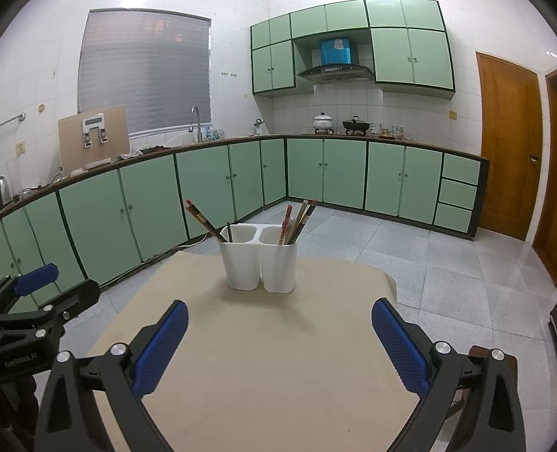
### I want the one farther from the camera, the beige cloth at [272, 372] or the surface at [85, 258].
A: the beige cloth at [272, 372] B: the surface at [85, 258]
B: the surface at [85, 258]

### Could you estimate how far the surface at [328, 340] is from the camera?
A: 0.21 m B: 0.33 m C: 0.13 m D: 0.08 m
B: 0.33 m

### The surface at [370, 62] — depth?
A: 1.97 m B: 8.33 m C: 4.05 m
A: 1.97 m

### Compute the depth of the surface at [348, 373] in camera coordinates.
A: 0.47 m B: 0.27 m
B: 0.27 m

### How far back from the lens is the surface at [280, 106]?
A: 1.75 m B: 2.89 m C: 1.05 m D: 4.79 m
B: 2.89 m

